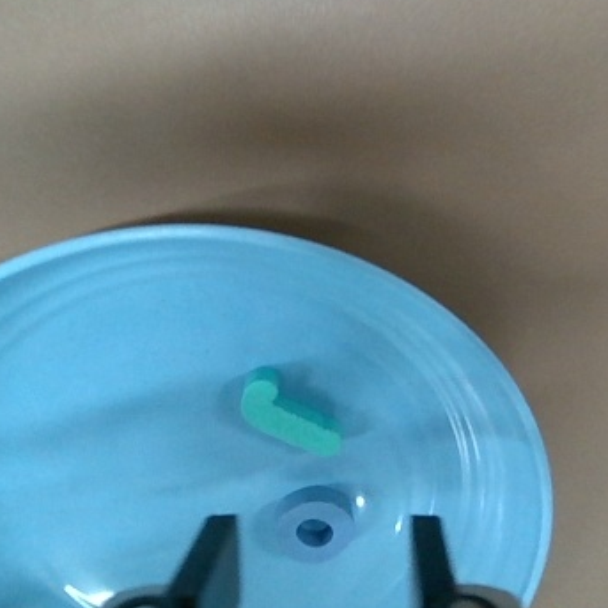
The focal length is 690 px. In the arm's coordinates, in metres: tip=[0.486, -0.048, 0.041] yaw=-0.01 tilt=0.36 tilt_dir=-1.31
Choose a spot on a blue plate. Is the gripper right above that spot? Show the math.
Blue plate: at (6, 392)
Where the gripper would land: (315, 448)
Offset right in the picture ≈ -0.083 m
Offset up in the picture ≈ 0.024 m
Picture right, in the arm's axes = (cos(yaw), sin(yaw)) = (cos(-0.01), sin(-0.01)) = (1.000, -0.010)
Picture up, in the arm's axes = (-sin(yaw), cos(yaw)) = (0.010, 1.000)
Move = offset right × picture right + offset up × picture up = -0.083 × (1.000, -0.010) + 0.024 × (0.010, 1.000) = (-0.083, 0.025) m
Goal = tip + move = (0.486, -0.048) + (-0.083, 0.025) = (0.403, -0.023) m
Length of the move = √((-0.083)² + 0.025²) = 0.087 m
Lined up (within 0.02 m)? 0.087 ≥ 0.02, so no
